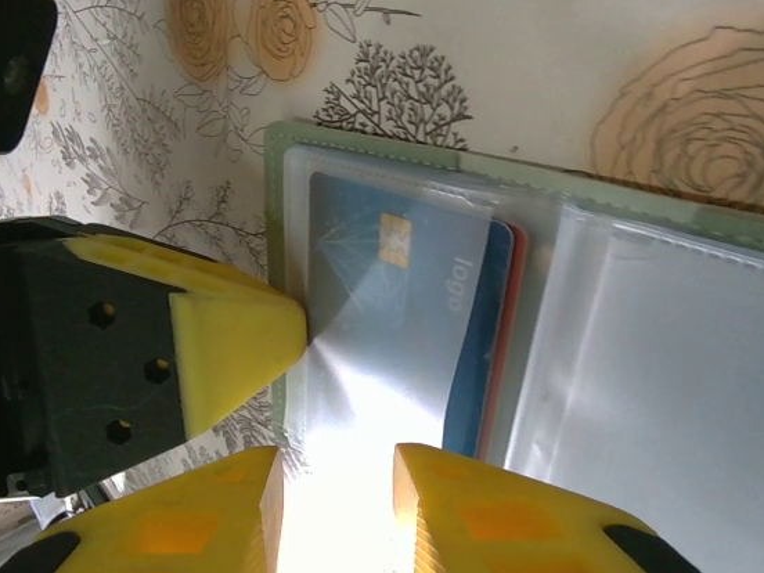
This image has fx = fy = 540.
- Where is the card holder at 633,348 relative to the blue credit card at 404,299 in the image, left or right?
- right
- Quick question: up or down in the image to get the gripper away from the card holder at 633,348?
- down
